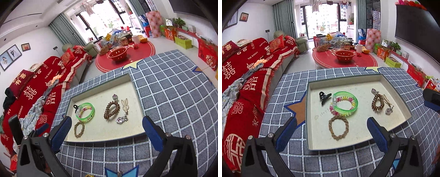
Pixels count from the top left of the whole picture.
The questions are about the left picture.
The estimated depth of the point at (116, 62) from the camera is 0.717 meters.
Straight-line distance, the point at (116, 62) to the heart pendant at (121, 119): 0.611 meters.
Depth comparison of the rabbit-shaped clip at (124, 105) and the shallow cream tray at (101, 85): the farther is the shallow cream tray.
